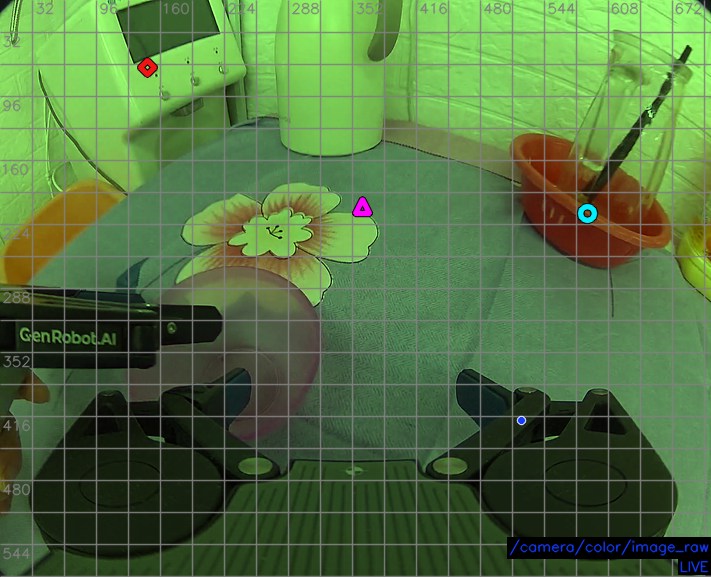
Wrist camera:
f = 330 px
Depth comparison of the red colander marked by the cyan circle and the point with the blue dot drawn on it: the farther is the red colander marked by the cyan circle.
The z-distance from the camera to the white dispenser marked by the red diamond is 290 mm.
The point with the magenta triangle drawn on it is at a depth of 283 mm.
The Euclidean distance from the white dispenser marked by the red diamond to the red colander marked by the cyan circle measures 503 mm.
